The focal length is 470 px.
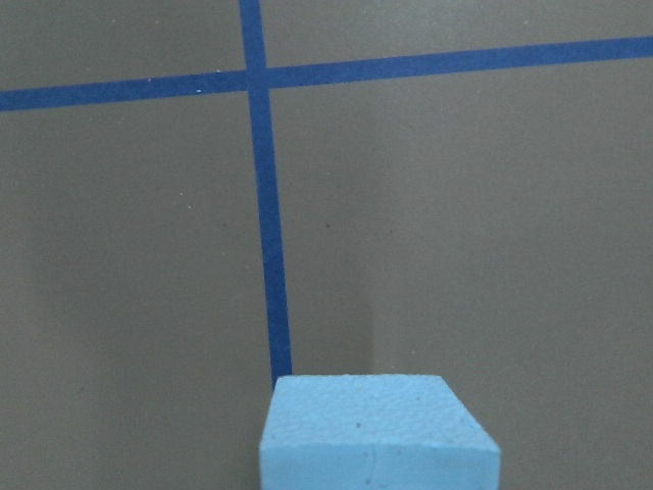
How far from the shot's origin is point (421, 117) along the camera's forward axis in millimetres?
225

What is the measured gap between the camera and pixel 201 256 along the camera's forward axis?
0.738 feet

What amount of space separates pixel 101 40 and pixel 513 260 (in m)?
0.224

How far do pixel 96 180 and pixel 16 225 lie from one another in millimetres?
44

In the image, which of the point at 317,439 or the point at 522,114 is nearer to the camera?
the point at 317,439

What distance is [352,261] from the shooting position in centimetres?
22.5

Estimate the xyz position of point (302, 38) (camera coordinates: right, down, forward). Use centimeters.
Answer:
(-1.2, -9.8, 22.6)

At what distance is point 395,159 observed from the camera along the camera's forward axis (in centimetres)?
22.5

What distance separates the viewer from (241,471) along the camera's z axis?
224 millimetres

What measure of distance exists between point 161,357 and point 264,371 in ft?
0.163

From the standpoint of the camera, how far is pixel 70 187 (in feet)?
0.739

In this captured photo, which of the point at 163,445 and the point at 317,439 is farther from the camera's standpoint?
the point at 163,445

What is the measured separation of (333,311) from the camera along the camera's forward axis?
0.736 feet

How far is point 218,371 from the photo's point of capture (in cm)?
22.4

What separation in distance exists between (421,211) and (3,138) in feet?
0.670

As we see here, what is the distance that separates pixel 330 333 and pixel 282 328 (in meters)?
0.023

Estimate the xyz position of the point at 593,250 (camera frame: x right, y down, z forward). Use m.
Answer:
(0.127, 0.003, 0.225)

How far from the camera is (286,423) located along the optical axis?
0.420ft

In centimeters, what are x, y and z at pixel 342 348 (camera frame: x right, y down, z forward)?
(0.7, 5.0, 22.4)

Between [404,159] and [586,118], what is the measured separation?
8.9 centimetres
